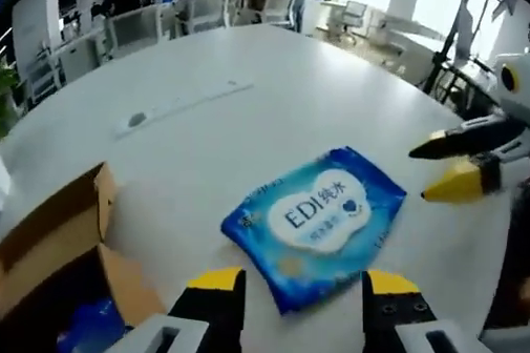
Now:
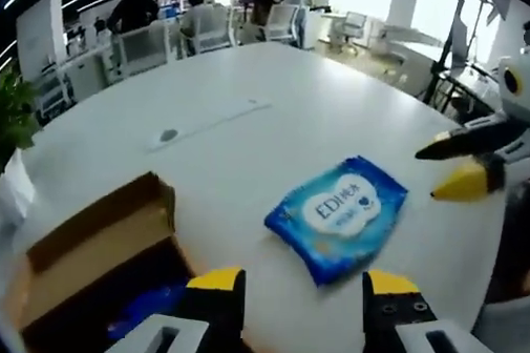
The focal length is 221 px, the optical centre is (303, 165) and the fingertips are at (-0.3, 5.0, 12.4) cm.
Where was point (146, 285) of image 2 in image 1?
[79, 298]
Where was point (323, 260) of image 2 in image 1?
[289, 284]
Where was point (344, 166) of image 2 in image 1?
[327, 159]
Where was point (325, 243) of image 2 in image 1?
[295, 260]
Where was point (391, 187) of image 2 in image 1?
[385, 186]
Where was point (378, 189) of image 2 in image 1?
[367, 188]
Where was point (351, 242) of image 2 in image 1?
[329, 259]
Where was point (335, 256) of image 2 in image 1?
[306, 279]
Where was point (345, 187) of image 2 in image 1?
[327, 186]
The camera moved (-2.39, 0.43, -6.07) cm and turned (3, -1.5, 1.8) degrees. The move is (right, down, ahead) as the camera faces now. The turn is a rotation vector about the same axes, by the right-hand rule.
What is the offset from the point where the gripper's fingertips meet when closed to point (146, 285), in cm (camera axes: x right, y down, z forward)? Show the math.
Match in image 1: (79, 298)
Lens distortion: too large to triangulate
Estimated depth ≈ 15.0 cm
Right of the camera ≈ -15.2 cm
Down from the camera ≈ 11.5 cm
Offset = (right, down, depth) - fingertips = (-15.2, 11.5, 15.0) - (-0.3, 5.0, 12.4) = (-14.9, 6.5, 2.6) cm
Between the fingers? no
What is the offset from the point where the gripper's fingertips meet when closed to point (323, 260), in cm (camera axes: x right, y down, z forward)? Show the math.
Match in image 1: (289, 284)
Lens distortion: too large to triangulate
Estimated depth ≈ 21.2 cm
Right of the camera ≈ 2.1 cm
Down from the camera ≈ 9.6 cm
Offset = (right, down, depth) - fingertips = (2.1, 9.6, 21.2) - (-0.3, 5.0, 12.4) = (2.4, 4.6, 8.8) cm
Between the fingers? no
